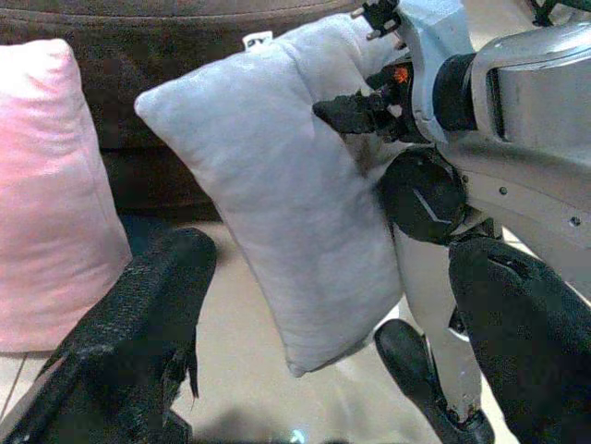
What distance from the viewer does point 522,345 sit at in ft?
0.234

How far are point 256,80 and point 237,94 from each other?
0.019 meters

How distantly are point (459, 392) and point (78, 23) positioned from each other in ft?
1.876

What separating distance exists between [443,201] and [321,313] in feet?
0.630

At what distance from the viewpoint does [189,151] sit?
1.018 ft

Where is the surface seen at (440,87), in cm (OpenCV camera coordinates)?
(9.4, -8.8, 24.5)

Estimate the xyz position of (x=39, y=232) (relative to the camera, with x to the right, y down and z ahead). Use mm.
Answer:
(-237, 10, 343)

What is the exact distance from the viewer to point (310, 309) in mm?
419

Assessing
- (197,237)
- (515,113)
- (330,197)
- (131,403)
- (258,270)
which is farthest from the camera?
(258,270)

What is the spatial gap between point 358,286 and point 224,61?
0.260m

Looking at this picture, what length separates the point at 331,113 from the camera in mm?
306

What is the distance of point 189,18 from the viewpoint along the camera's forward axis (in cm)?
34.4

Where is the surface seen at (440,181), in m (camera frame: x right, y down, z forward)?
(0.115, -0.032, 0.301)

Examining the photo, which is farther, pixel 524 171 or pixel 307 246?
pixel 307 246

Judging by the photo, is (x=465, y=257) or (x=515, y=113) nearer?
(x=465, y=257)

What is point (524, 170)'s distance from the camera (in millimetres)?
237

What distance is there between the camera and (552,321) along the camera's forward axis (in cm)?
6.5

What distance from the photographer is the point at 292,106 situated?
31.0 cm

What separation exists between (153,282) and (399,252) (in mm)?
377

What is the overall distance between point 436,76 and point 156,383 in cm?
24.9

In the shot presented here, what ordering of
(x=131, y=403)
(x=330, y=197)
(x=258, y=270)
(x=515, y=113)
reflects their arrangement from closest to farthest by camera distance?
1. (x=131, y=403)
2. (x=515, y=113)
3. (x=330, y=197)
4. (x=258, y=270)

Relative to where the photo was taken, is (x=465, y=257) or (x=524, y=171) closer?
(x=465, y=257)

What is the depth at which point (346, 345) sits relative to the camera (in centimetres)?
48.0
